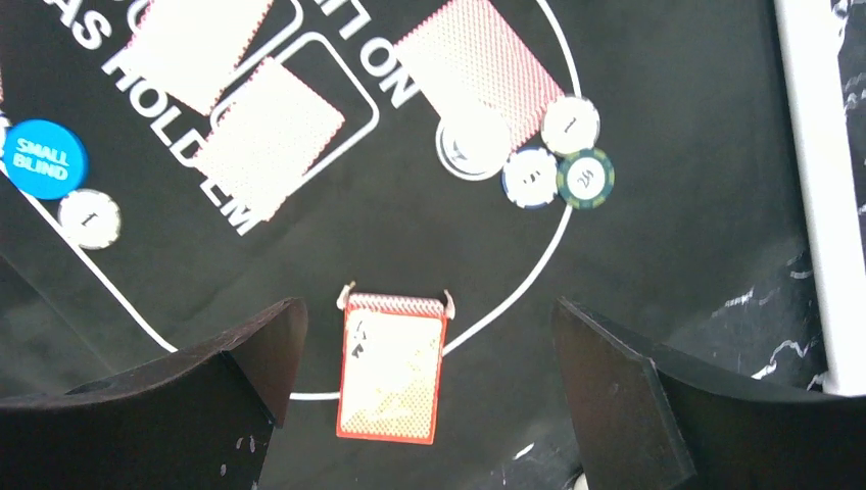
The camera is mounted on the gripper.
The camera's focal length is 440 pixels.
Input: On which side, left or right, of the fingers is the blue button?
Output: left
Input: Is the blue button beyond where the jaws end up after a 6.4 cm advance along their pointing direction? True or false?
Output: True.
